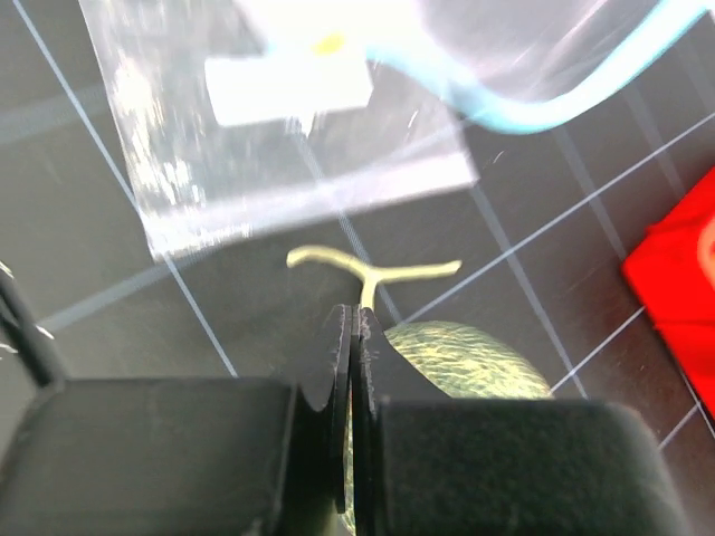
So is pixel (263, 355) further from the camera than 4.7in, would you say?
yes
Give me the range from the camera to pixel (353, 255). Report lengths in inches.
11.6in
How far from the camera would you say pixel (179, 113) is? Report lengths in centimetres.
26.6cm
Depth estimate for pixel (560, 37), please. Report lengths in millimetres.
390mm
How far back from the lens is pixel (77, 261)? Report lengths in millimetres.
237mm
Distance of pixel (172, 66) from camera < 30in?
yes
